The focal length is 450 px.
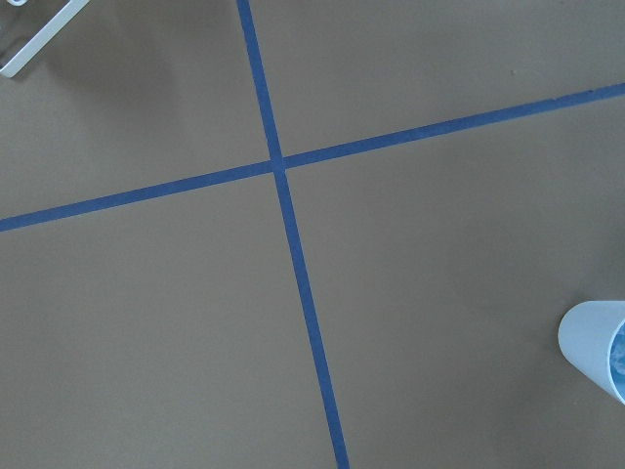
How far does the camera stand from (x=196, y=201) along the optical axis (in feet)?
1.239

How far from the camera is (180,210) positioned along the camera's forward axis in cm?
37.8

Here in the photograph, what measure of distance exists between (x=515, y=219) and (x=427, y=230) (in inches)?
2.86

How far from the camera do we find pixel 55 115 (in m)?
0.379

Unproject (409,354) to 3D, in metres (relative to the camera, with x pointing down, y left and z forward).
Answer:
(0.097, -0.080, 0.376)

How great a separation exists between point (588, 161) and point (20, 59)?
477 mm

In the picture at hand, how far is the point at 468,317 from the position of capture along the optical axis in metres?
0.375

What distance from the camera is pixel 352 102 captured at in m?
0.376

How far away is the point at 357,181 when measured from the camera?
0.376 metres

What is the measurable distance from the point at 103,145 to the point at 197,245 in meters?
0.115

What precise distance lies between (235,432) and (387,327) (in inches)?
6.02

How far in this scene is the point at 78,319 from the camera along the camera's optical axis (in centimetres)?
37.9

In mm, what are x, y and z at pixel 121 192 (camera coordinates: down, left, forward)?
(-37, 159, 378)

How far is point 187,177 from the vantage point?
1.239 feet

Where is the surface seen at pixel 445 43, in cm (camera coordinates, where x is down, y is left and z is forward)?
(-16.0, -11.0, 37.5)

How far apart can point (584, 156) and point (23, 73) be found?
472 mm

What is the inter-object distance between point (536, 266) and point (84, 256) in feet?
1.230

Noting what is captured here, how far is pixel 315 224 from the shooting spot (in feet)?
1.235
